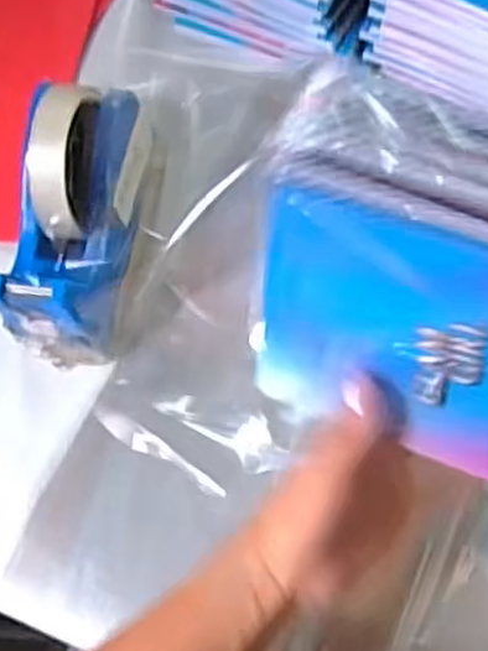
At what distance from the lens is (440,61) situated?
55.1cm

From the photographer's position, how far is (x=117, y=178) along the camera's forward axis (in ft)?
1.695

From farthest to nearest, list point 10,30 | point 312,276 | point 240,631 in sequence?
point 10,30
point 240,631
point 312,276

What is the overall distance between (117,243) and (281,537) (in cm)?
23.4

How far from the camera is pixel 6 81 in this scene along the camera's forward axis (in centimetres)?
61.4

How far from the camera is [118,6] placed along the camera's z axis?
624 millimetres

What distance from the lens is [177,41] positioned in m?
0.613

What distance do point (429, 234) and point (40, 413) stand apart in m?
0.337

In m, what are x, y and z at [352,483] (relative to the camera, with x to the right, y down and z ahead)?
(0.048, 0.069, 0.360)

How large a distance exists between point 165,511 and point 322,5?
34.4 centimetres

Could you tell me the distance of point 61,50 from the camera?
631 millimetres

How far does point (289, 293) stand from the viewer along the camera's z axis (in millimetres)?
316

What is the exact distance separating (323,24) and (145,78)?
0.421 ft

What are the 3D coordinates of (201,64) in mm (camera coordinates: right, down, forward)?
(-29, -184, 597)

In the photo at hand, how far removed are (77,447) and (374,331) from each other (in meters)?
0.267

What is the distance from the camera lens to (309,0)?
1.824 ft

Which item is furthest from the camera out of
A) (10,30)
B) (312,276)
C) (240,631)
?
(10,30)

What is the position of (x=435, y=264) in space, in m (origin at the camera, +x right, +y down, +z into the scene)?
(0.063, -0.020, 0.268)

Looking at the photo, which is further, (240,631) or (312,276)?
(240,631)

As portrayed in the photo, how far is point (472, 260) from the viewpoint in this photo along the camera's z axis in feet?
0.851

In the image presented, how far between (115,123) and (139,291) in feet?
0.343

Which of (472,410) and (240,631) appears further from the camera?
(240,631)
